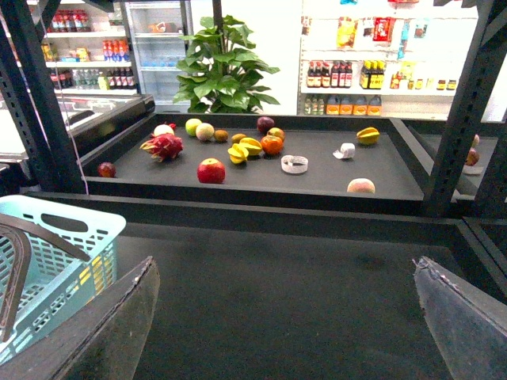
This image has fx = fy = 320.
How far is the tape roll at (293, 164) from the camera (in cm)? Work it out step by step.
Physical size ≈ 9.4 cm
Opposite edges: (281, 164), (307, 164)
Size in pixels = 307 − 281 = 26 px
Depth = focal length × physical size / size in pixels = 320 × 9.4 / 26 = 115.7 cm
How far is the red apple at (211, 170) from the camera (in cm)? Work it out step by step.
Physical size ≈ 8.9 cm
Opposite edges: (197, 170), (224, 170)
Size in pixels = 224 − 197 = 27 px
Depth = focal length × physical size / size in pixels = 320 × 8.9 / 27 = 105.5 cm
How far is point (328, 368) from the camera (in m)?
0.520
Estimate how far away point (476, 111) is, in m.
0.634
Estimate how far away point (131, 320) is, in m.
0.081
